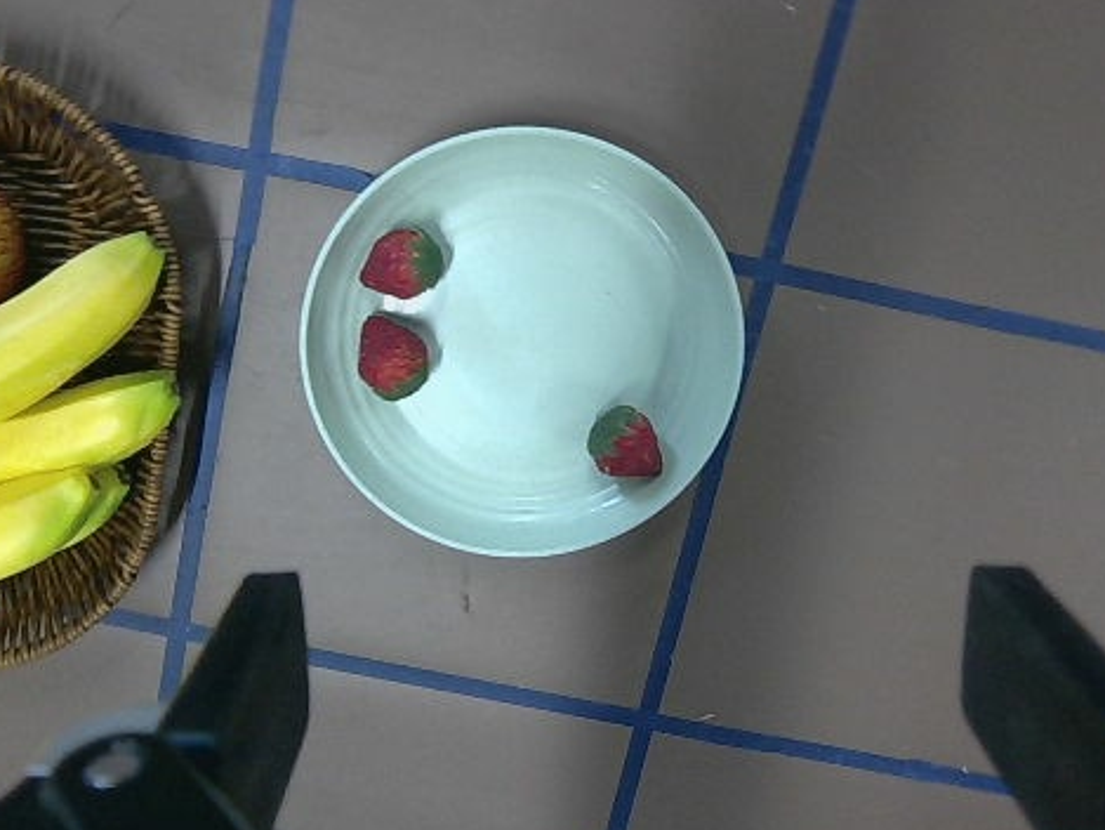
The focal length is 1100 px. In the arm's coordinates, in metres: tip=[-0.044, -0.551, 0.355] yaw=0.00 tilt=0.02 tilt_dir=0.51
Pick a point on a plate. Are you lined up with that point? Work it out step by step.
Plate: at (585, 295)
Where the gripper would land: (582, 261)
Error right in the image ≈ 0.001 m
Error up in the image ≈ -0.015 m
Image right, in the arm's axes = (cos(yaw), sin(yaw)) = (cos(0.00), sin(0.00)) = (1.000, 0.000)
Image up, in the arm's axes = (-sin(yaw), cos(yaw)) = (0.000, 1.000)
Move = error right × image right + error up × image up = 0.001 × (1.000, 0.000) + (-0.015) × (0.000, 1.000) = (0.001, -0.015) m
New position = tip + move = (-0.044, -0.551) + (0.001, -0.015) = (-0.043, -0.566) m
Length of the move = √(0.001² + (-0.015)²) = 0.015 m
Lined up (within 0.02 m)? 0.015 < 0.02, so yes
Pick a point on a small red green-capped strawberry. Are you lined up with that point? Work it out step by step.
Small red green-capped strawberry: at (620, 442)
Where the gripper would land: (582, 261)
Error right in the image ≈ 0.016 m
Error up in the image ≈ -0.078 m
Image right, in the arm's axes = (cos(yaw), sin(yaw)) = (cos(0.00), sin(0.00)) = (1.000, 0.000)
Image up, in the arm's axes = (-sin(yaw), cos(yaw)) = (0.000, 1.000)
Move = error right × image right + error up × image up = 0.016 × (1.000, 0.000) + (-0.078) × (0.000, 1.000) = (0.016, -0.078) m
New position = tip + move = (-0.044, -0.551) + (0.016, -0.078) = (-0.028, -0.629) m
Length of the move = √(0.016² + (-0.078)²) = 0.080 m
Lined up (within 0.02 m)? 0.080 ≥ 0.02, so no
